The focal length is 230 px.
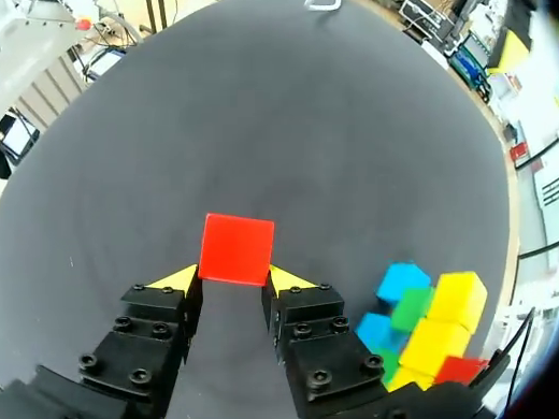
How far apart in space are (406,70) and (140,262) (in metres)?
0.411

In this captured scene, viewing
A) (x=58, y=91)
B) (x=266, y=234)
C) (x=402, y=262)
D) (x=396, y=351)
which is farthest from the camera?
(x=58, y=91)

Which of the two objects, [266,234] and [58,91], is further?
[58,91]

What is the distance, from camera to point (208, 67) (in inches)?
6.98

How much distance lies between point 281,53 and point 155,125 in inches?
6.12

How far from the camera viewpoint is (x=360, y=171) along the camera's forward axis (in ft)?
0.616

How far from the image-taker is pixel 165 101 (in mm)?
158

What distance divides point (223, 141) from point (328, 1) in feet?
1.231

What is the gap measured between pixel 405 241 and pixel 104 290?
0.244 metres

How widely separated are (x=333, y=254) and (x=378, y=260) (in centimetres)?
4.4

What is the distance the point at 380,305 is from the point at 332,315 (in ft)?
0.390

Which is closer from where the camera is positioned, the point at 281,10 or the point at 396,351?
the point at 396,351

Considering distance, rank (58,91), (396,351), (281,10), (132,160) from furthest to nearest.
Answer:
(58,91) → (281,10) → (132,160) → (396,351)

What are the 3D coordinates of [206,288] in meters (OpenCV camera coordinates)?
(-0.045, 0.052, 0.136)

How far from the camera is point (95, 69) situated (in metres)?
0.533

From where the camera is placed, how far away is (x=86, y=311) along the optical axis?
106mm

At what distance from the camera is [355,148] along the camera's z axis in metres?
0.193

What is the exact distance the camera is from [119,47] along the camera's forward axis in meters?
0.580

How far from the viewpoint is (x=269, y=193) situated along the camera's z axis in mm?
162

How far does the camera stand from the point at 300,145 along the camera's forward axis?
7.03 inches

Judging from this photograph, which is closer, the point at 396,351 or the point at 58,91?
the point at 396,351

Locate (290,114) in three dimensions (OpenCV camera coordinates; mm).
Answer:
(12, -81, 184)

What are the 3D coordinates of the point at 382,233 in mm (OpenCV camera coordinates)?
(88, 22, 179)
